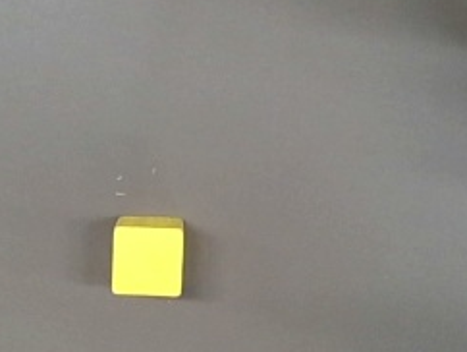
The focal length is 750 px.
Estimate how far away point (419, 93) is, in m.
0.556
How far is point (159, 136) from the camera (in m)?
0.571
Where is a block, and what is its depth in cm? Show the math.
Location: (147, 258)
Opposite edges: (110, 254), (185, 258)
Size in the image = √((185 - 110)² + (258 - 254)²) = 75 px
True size ≈ 5.3 cm
Depth = focal length × true size / size in the image = 750 × 5.3 / 75 = 53.0 cm
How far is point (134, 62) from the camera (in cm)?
56.7
